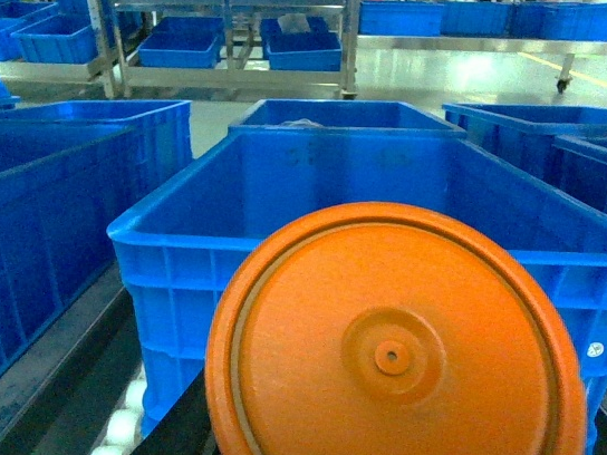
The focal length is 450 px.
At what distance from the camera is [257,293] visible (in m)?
0.064

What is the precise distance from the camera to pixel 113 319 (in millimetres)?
451

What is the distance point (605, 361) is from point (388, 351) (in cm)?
27.7

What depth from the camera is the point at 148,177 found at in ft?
2.636

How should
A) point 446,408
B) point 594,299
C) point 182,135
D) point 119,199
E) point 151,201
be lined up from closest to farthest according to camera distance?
point 446,408
point 594,299
point 151,201
point 119,199
point 182,135

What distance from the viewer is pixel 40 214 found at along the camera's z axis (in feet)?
1.398

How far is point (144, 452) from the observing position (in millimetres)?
60

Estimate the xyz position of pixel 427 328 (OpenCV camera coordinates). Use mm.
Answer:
(17, 14, 63)

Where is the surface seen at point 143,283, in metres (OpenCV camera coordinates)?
(-0.092, 0.032, 0.253)

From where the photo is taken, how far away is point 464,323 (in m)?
0.063

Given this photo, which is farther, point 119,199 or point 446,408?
point 119,199

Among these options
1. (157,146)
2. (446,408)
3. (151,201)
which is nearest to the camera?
(446,408)

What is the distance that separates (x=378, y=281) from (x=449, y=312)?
11 millimetres

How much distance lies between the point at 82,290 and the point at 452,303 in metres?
0.526

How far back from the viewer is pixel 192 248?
0.242 metres

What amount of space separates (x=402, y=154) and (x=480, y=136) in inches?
12.62

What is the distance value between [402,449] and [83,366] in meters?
0.399

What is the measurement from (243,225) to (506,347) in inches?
23.71

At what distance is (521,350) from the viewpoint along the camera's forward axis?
2.49 inches

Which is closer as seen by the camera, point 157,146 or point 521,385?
point 521,385

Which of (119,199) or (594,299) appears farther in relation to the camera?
(119,199)

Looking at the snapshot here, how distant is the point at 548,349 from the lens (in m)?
0.063

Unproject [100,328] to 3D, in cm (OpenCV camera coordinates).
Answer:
(-19.7, 9.8, 42.6)
